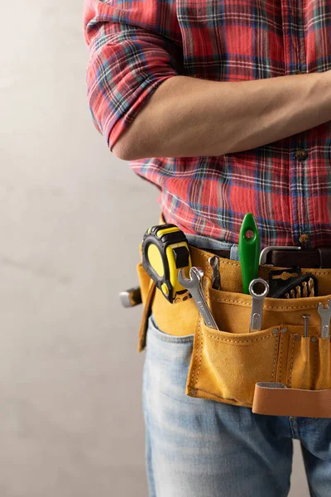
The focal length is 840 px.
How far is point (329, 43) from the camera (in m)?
0.923
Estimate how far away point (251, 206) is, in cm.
95.6
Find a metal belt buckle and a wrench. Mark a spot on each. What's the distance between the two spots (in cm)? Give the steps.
Metal belt buckle: at (274, 248), depth ≈ 94.2 cm
Wrench: at (198, 293), depth ≈ 95.2 cm
Difference in the image plane ≈ 9.9 cm
Depth difference = 95.2 - 94.2 = 1.0 cm
Total distance = √(difference in the image plane² + depth difference²) = √(9.9² + 1.0²) = 10.0 cm
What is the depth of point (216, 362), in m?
0.960
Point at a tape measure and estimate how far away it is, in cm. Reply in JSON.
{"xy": [166, 259], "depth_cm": 96.6}
